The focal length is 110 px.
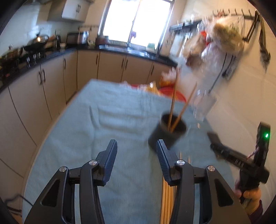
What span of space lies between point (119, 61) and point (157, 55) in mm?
744

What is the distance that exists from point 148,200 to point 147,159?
118 millimetres

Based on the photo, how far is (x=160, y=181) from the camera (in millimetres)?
236

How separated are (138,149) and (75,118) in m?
0.228

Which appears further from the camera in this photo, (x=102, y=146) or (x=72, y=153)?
(x=102, y=146)

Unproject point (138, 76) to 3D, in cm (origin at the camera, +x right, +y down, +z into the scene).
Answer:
(2.5, -55.5, 145.5)

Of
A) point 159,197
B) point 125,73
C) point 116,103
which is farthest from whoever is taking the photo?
point 125,73

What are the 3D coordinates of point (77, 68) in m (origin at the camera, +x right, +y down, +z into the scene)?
(-0.908, -0.705, 1.336)

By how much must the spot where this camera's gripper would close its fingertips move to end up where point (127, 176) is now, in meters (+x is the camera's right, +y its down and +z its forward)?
(-0.023, 0.116, 0.097)

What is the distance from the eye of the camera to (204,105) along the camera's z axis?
19.28 inches

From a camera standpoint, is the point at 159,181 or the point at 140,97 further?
the point at 140,97

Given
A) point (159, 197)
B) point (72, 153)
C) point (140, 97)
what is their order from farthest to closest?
point (140, 97)
point (72, 153)
point (159, 197)

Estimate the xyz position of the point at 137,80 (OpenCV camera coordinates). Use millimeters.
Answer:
(2, -511, 1492)

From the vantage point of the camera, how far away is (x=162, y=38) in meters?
1.493

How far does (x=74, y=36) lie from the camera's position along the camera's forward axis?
978 mm

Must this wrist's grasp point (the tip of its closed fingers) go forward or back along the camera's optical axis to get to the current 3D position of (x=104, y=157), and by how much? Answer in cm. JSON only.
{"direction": "back", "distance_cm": 4.6}

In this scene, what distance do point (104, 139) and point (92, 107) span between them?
14.8 cm

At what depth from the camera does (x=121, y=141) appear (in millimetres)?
304

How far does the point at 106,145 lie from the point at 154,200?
0.198m

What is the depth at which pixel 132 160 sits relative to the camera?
0.265m

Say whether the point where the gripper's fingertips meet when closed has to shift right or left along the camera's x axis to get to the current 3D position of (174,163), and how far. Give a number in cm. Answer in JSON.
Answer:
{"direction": "right", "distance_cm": 3.1}

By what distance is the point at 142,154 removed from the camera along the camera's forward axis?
11.39 inches

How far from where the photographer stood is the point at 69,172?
0.064 m

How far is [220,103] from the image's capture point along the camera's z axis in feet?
1.861

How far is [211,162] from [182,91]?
37.12 inches

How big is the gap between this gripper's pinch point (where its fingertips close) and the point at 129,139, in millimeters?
193

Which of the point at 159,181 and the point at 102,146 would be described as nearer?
the point at 159,181
